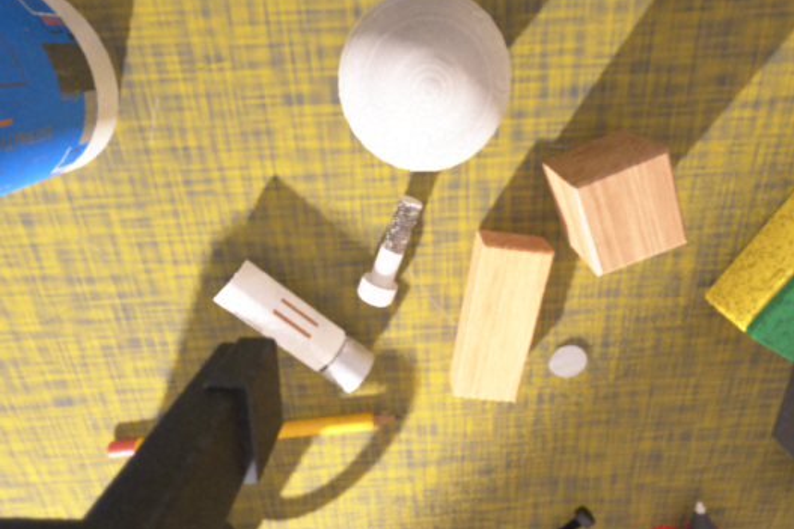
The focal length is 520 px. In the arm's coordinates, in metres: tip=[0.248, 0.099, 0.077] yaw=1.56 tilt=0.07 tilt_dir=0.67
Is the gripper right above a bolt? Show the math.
Bolt: at (390, 253)
Going straight down, the gripper lands at: (467, 221)
Error right in the image ≈ -0.033 m
Error up in the image ≈ -0.009 m
Image right, in the arm's axes = (cos(yaw), sin(yaw)) = (cos(1.56), sin(1.56)) = (0.011, 1.000)
Image up, in the arm's axes = (-sin(yaw), cos(yaw)) = (-1.000, 0.011)
Move = error right · image right + error up · image up = -0.033 · (0.011, 1.000) + (-0.009) · (-1.000, 0.011) = (0.009, -0.033) m
New position = tip + move = (0.248, 0.099) + (0.009, -0.033) = (0.257, 0.066) m
Distance to move = √(0.009² + (-0.033)²) = 0.034 m
Lined up (within 0.02 m)? 0.034 ≥ 0.02, so no
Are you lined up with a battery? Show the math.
Battery: at (296, 326)
Going straight down, the gripper lands at: (467, 221)
Error right in the image ≈ -0.073 m
Error up in the image ≈ -0.039 m
Image right, in the arm's axes = (cos(yaw), sin(yaw)) = (cos(1.56), sin(1.56)) = (0.011, 1.000)
Image up, in the arm's axes = (-sin(yaw), cos(yaw)) = (-1.000, 0.011)
Move = error right · image right + error up · image up = -0.073 · (0.011, 1.000) + (-0.039) · (-1.000, 0.011) = (0.038, -0.073) m
New position = tip + move = (0.248, 0.099) + (0.038, -0.073) = (0.286, 0.026) m
Distance to move = √(0.038² + (-0.073)²) = 0.082 m
Lined up (within 0.02 m)? 0.082 ≥ 0.02, so no
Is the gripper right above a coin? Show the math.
Coin: at (567, 360)
Going straight down, the gripper lands at: (467, 221)
Error right in the image ≈ 0.051 m
Error up in the image ≈ -0.068 m
Image right, in the arm's axes = (cos(yaw), sin(yaw)) = (cos(1.56), sin(1.56)) = (0.011, 1.000)
Image up, in the arm's axes = (-sin(yaw), cos(yaw)) = (-1.000, 0.011)
Move = error right · image right + error up · image up = 0.051 · (0.011, 1.000) + (-0.068) · (-1.000, 0.011) = (0.069, 0.050) m
New position = tip + move = (0.248, 0.099) + (0.069, 0.050) = (0.317, 0.149) m
Distance to move = √(0.069² + 0.050²) = 0.085 m
Lined up (within 0.02 m)? 0.085 ≥ 0.02, so no
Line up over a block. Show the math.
Block: at (499, 314)
Going straight down, the gripper lands at: (467, 221)
Error right in the image ≈ 0.012 m
Error up in the image ≈ -0.033 m
Image right, in the arm's axes = (cos(yaw), sin(yaw)) = (cos(1.56), sin(1.56)) = (0.011, 1.000)
Image up, in the arm's axes = (-sin(yaw), cos(yaw)) = (-1.000, 0.011)
Move = error right · image right + error up · image up = 0.012 · (0.011, 1.000) + (-0.033) · (-1.000, 0.011) = (0.033, 0.012) m
New position = tip + move = (0.248, 0.099) + (0.033, 0.012) = (0.281, 0.111) m
Distance to move = √(0.033² + 0.012²) = 0.035 m
Lined up to begin with (within 0.02 m)? 0.035 ≥ 0.02, so no
